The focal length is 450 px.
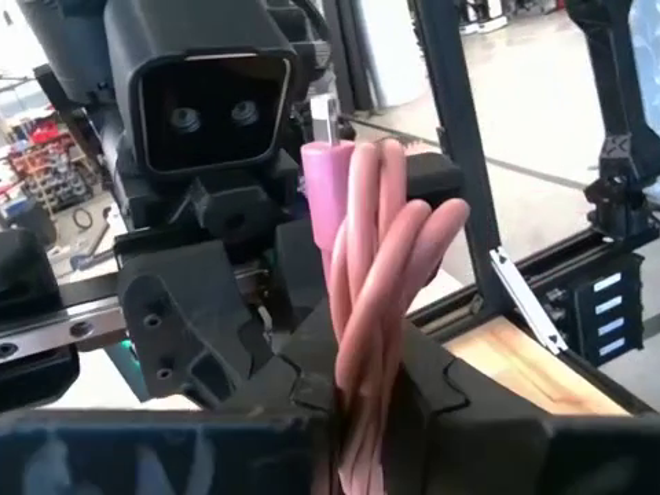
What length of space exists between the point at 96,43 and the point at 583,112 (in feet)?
13.361

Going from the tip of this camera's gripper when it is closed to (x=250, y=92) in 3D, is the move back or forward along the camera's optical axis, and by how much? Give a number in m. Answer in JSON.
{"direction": "forward", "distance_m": 0.020}

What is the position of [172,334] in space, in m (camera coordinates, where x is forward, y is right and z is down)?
(0.130, -0.047, 0.026)

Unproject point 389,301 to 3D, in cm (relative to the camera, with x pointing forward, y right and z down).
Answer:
(7.0, 0.9, 0.9)

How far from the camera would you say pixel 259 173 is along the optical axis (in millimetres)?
155

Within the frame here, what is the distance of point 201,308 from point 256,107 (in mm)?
62

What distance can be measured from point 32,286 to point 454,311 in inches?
25.60

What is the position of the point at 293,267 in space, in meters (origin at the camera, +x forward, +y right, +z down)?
(0.134, -0.011, 0.006)

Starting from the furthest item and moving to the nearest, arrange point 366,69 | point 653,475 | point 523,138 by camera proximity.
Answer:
point 366,69 → point 523,138 → point 653,475

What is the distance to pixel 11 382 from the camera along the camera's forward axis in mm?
134

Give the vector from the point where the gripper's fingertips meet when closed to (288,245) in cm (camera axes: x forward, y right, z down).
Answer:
(2.5, -1.9, -2.1)

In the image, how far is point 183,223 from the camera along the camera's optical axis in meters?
0.144

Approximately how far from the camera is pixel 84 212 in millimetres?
5302

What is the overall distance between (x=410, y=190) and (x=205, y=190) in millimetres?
70

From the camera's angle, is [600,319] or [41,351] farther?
[600,319]

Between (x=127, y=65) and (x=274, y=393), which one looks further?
(x=127, y=65)

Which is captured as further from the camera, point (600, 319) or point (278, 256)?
point (600, 319)

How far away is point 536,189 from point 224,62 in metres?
3.101

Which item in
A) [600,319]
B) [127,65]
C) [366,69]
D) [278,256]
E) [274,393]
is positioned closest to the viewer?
[274,393]

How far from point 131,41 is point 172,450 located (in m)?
0.113

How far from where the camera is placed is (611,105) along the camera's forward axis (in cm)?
61.5

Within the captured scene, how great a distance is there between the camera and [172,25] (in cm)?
11.5

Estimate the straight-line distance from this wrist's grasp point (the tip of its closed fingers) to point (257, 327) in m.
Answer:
0.028

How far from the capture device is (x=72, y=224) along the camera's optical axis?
5.235m

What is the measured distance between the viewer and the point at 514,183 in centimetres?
305.9

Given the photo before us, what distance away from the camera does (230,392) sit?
13.5 centimetres

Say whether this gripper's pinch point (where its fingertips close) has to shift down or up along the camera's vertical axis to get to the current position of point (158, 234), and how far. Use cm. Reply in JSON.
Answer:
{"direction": "up", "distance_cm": 2.4}
